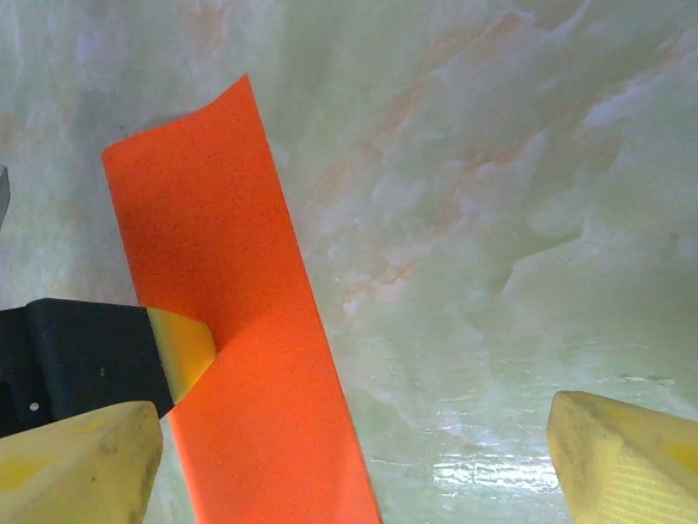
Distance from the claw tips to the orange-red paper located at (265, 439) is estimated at 12.6 centimetres.
